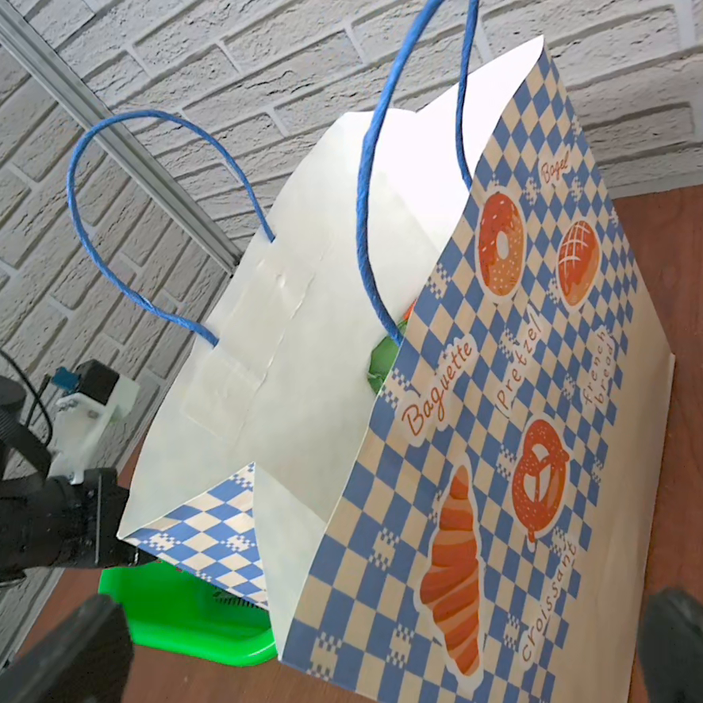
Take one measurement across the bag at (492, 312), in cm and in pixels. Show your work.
Real size ≈ 26.8 cm
Endpoints: (350, 688), (571, 107)
Size in pixels = √((571 - 350)² + (688 - 107)²) = 622 px
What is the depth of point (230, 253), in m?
1.008
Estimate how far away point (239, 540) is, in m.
0.242
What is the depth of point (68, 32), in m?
0.733
